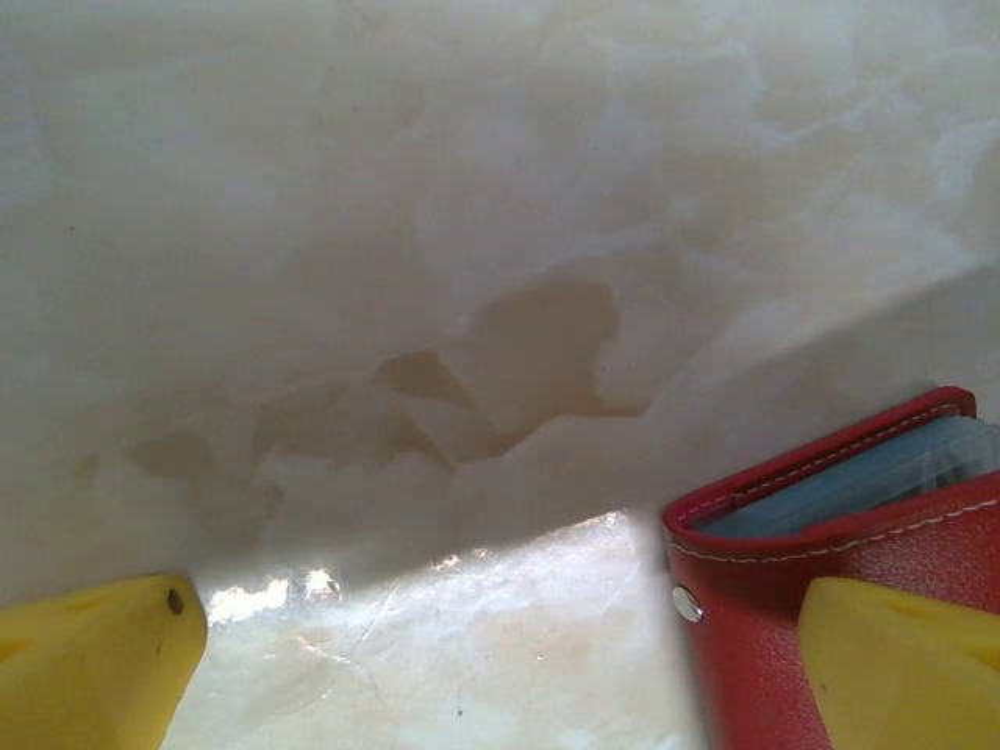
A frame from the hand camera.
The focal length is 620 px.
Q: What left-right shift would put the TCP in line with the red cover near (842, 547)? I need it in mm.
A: Roughly 55 mm right for the red cover near (842, 547).
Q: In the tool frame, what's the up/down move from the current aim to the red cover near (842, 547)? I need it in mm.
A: That's 6 mm up, gripper frame.
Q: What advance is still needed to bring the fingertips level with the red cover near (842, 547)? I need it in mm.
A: Approx. 6 mm.
